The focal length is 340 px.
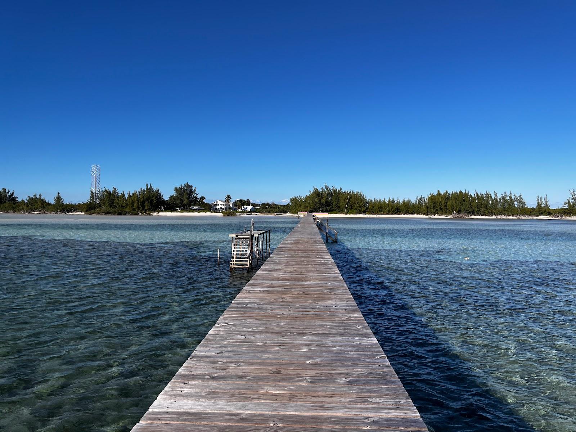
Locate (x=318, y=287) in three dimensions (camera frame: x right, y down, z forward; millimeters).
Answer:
(745, 1771, 8344)

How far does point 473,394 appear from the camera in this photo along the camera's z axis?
20.3 feet

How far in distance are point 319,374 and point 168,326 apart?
6.59 metres

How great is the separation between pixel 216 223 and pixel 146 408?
63.1 meters

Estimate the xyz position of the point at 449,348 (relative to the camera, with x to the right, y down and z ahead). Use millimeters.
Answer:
(3929, 3221, 8172)

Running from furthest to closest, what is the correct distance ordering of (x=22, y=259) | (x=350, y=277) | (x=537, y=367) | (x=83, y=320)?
1. (x=22, y=259)
2. (x=350, y=277)
3. (x=83, y=320)
4. (x=537, y=367)

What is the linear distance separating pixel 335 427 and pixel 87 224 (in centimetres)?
6413

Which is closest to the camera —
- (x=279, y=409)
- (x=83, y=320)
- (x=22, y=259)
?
(x=279, y=409)

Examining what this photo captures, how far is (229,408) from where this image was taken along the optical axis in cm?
307

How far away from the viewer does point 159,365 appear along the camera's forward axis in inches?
272

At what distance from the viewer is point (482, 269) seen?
747 inches

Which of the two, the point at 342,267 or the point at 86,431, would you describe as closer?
the point at 86,431

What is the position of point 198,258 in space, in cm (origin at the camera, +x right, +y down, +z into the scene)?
(-581, 276, 2194)

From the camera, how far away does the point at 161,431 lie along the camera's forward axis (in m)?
2.72

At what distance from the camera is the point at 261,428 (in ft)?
9.16

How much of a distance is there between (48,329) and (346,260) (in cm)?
1682

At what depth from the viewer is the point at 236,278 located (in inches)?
639

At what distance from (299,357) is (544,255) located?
1106 inches

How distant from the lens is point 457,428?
5.28 metres

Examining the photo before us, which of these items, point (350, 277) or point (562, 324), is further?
point (350, 277)

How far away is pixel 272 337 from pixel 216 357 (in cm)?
99

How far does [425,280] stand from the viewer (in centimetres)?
1591

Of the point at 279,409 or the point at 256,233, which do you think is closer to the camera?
the point at 279,409
